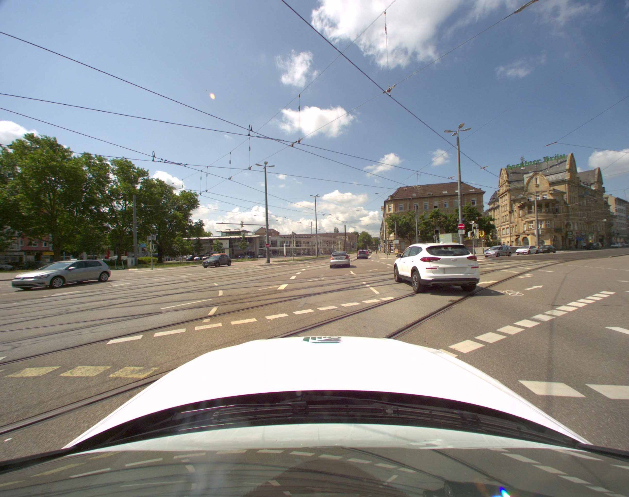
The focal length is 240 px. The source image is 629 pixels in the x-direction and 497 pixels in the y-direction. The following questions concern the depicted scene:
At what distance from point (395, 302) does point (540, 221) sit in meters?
73.1

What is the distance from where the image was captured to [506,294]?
6933 mm

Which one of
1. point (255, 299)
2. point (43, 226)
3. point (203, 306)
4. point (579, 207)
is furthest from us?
point (579, 207)

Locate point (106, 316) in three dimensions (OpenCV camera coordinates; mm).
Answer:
(-5321, 1717, 5904)

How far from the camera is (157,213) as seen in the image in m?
43.9

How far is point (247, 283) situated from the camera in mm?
11630

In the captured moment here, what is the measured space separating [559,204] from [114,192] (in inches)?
3807

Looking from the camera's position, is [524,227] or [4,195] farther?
[524,227]

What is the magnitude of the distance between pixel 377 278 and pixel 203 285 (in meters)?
8.52

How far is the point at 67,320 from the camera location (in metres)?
5.66

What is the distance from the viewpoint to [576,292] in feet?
23.3

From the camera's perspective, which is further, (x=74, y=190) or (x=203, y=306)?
(x=74, y=190)

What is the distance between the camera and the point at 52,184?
1236 inches

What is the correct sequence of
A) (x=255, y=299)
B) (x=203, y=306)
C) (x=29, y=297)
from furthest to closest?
(x=29, y=297)
(x=255, y=299)
(x=203, y=306)

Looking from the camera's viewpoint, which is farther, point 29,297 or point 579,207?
point 579,207

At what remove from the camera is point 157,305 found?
22.6 feet

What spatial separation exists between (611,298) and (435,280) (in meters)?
4.51

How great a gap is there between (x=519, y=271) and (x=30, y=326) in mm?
18726

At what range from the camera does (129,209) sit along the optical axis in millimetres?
40381

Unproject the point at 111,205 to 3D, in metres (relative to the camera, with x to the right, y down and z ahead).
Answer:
(-37.61, -7.36, 42.60)

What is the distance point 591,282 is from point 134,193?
179 ft

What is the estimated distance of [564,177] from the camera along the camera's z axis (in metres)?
65.0

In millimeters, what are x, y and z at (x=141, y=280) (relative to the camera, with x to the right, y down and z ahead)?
(-11360, 2103, 15033)
